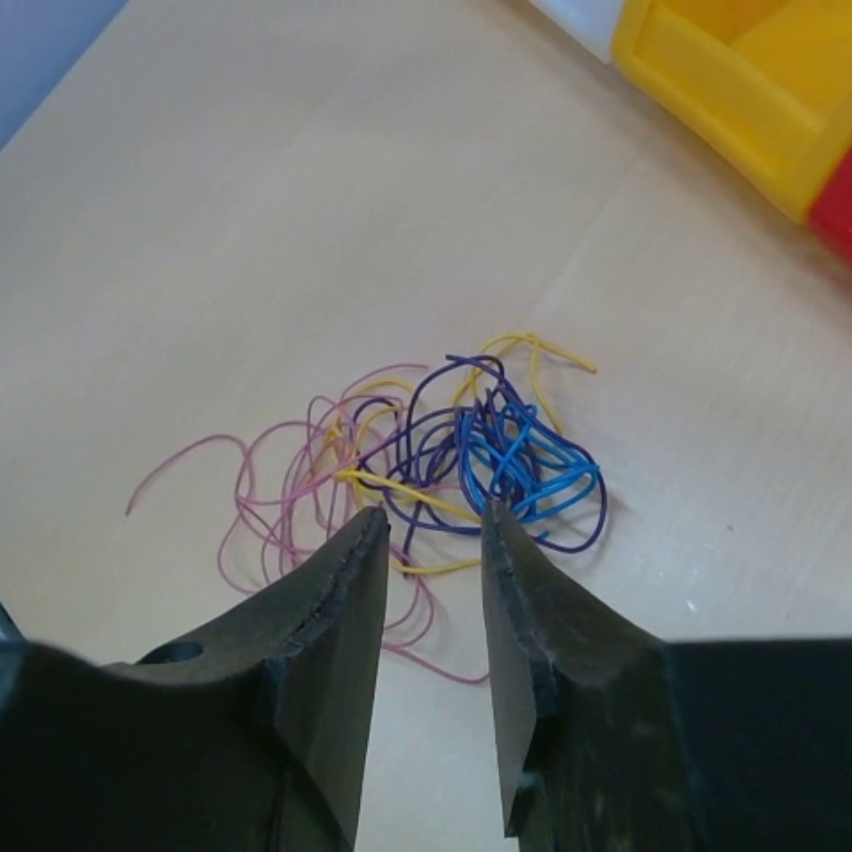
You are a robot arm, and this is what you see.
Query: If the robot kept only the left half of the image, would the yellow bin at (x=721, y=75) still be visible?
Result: no
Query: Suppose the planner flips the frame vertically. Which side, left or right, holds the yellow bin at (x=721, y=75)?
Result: right
